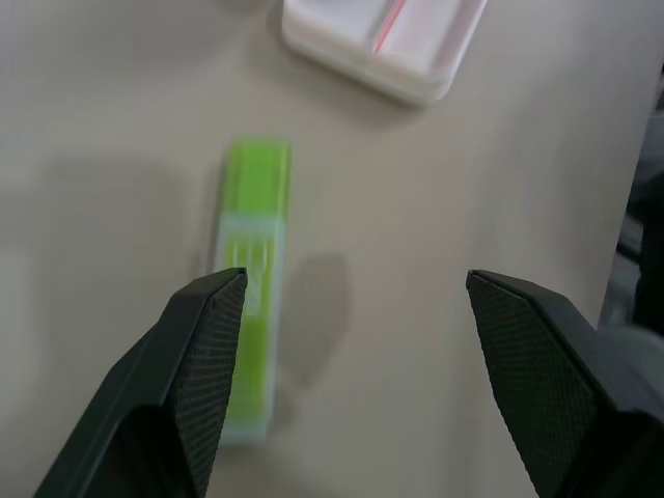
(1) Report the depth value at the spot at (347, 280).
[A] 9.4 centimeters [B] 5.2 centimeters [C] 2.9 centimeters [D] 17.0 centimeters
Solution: [D] 17.0 centimeters
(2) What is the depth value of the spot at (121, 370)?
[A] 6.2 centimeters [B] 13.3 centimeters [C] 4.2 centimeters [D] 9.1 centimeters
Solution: [A] 6.2 centimeters
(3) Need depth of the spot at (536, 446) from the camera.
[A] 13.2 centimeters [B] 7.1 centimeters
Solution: [B] 7.1 centimeters
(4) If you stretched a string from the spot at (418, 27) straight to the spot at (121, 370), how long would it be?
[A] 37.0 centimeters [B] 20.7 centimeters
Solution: [B] 20.7 centimeters
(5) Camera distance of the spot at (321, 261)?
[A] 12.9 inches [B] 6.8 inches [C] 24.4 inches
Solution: [B] 6.8 inches
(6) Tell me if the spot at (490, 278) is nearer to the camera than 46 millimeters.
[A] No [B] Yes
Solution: [A] No
